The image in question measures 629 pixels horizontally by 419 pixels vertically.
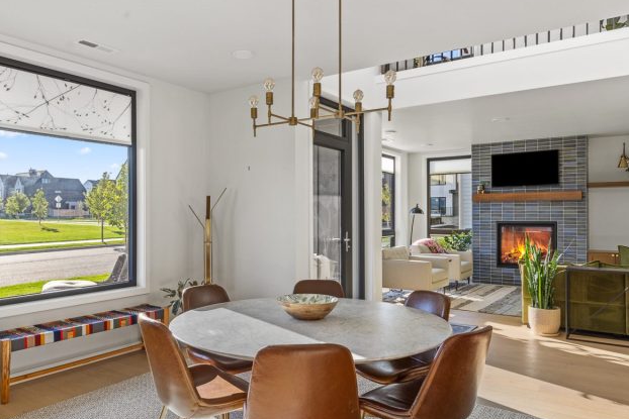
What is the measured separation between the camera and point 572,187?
8.46 m

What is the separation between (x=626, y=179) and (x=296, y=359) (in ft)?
27.3

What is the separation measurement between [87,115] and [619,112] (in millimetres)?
6172

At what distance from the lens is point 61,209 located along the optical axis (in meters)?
4.07

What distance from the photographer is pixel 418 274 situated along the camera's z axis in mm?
7216

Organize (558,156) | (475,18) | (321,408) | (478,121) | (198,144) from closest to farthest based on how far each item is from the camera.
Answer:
(321,408)
(475,18)
(198,144)
(478,121)
(558,156)

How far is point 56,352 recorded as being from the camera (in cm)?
391

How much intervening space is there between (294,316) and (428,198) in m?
8.65

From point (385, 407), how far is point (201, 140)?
382 cm

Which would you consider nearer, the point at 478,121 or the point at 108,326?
the point at 108,326

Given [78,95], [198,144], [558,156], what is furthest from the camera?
[558,156]

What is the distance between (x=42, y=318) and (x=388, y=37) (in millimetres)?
3479

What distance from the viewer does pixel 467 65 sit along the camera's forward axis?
18.2ft

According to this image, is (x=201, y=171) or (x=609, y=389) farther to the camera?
(x=201, y=171)

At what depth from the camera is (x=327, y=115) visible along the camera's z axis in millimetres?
3009

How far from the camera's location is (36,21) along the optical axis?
3.33m

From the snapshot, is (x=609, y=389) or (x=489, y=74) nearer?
(x=609, y=389)

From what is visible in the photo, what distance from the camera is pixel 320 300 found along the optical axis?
2880mm

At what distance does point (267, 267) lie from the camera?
4.94 metres

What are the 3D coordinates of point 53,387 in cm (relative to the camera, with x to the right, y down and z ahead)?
(-196, 133, 359)

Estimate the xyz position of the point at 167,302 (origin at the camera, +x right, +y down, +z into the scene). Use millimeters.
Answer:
(-1465, 923, 4847)

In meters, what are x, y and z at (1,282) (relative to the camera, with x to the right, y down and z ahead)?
(-2.40, 0.56, 3.65)

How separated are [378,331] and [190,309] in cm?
141
